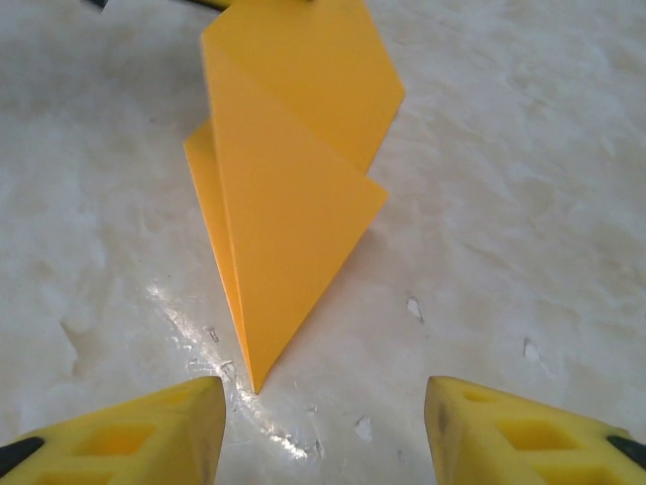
| nearest to cam (the spot at <348, 124>|the spot at <486, 15>) | The spot at <348, 124> |
| camera-to-spot at <497, 318> distance | 0.172 meters |
| sensor-to-spot at <510, 220> distance | 0.200 meters |
| the spot at <223, 160> distance from viewpoint | 0.146 meters |
| nearer of the spot at <606, 57> and the spot at <479, 321> | The spot at <479, 321> |
| 3D dist the spot at <348, 124> to the spot at <479, 321> | 0.114 meters |
| dist the spot at <497, 318> to the spot at <486, 15> | 0.252 meters |
| distance between the spot at <606, 57> and the spot at <223, 160> | 0.294 meters |
